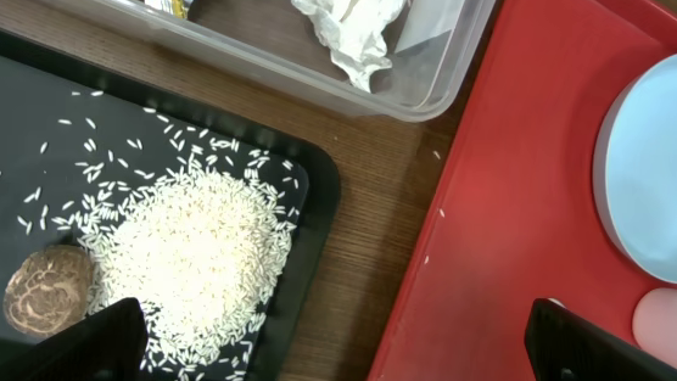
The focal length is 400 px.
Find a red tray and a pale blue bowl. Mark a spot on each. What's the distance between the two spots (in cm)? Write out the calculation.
Red tray: pixel (515, 246), depth ~ 29.6 cm
Pale blue bowl: pixel (661, 147), depth ~ 32.4 cm
Gap in the image plane ~ 15.5 cm
Depth gap = 32.4 - 29.6 = 2.8 cm
Straight-line distance = sqrt(gap in the image plane**2 + depth gap**2) = sqrt(15.5**2 + 2.8**2) = 15.8 cm
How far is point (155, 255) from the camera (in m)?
0.230
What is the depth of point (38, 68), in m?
0.211
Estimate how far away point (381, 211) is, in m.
0.269
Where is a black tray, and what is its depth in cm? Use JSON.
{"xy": [23, 123], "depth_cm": 21.1}
